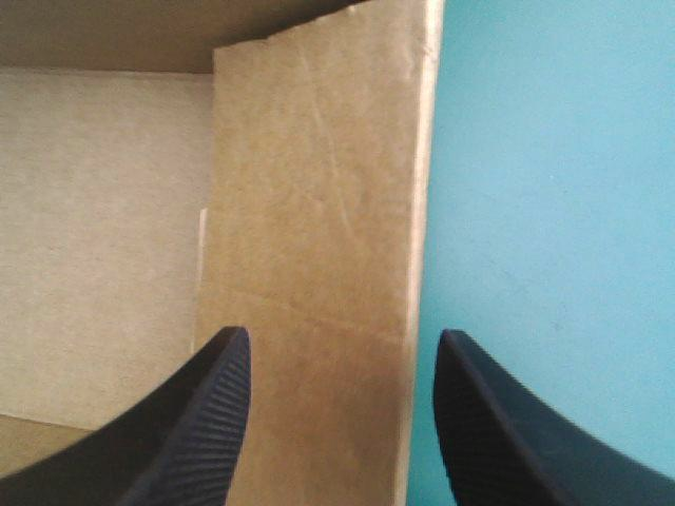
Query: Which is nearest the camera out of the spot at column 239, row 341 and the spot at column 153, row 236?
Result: the spot at column 239, row 341
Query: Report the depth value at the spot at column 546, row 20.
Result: 10.4 inches
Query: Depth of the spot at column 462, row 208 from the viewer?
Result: 10.0 inches
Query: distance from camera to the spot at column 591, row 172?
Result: 9.8 inches
